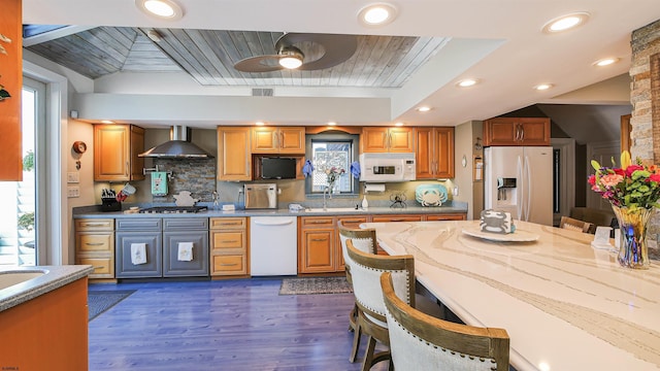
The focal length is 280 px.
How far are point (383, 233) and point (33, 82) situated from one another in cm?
415

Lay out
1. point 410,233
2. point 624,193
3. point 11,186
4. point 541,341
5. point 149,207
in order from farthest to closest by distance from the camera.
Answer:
point 149,207 → point 11,186 → point 410,233 → point 624,193 → point 541,341

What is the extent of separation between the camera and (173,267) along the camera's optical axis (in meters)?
3.58

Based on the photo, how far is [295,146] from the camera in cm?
404

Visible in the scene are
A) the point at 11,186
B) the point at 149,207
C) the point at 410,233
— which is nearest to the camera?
the point at 410,233

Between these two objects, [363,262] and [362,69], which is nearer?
[363,262]

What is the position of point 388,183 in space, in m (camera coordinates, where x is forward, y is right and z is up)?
(4.49, 0.95, 0.03)

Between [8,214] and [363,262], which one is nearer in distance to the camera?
[363,262]

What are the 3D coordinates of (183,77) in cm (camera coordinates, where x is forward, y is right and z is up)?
(395, -210, 154)

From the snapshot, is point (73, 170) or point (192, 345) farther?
point (73, 170)

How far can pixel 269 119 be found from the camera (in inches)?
146

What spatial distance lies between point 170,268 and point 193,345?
1.67 meters

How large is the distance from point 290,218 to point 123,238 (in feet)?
7.00

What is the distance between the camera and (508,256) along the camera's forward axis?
1.58 metres

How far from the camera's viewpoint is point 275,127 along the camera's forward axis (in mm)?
4023

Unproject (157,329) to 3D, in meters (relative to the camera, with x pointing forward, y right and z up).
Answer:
(2.48, -1.55, -1.29)

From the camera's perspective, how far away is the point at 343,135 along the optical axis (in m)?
4.34

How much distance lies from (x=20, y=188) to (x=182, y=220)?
161 centimetres

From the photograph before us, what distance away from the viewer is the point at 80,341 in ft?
4.90

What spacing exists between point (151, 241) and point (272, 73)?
8.86ft

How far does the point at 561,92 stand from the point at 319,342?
318 cm

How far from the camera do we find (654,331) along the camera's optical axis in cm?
80

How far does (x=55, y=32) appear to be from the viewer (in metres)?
2.73
